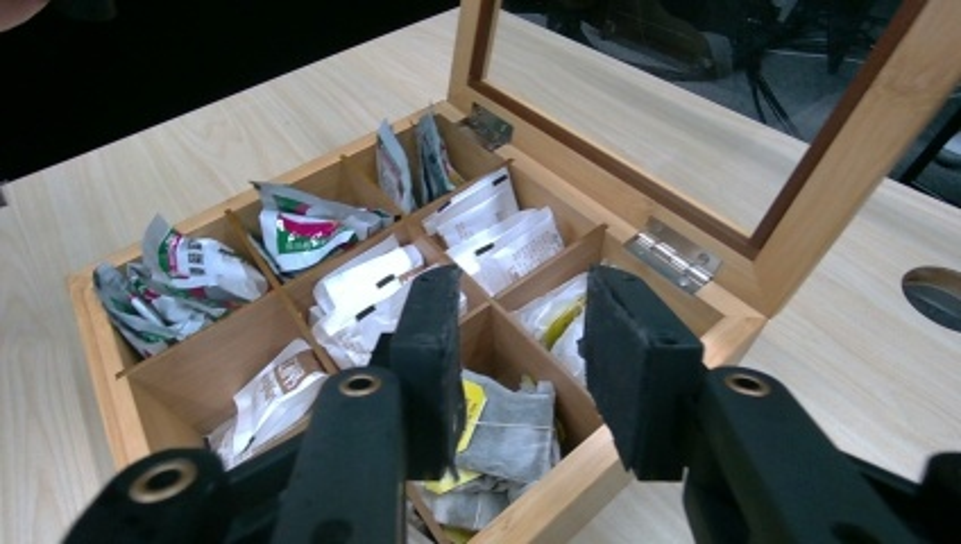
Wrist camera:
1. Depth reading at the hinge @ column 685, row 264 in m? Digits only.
0.220
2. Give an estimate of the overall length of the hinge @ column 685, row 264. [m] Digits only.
0.038
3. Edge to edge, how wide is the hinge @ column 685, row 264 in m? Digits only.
0.019
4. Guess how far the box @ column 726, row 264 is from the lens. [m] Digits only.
0.208
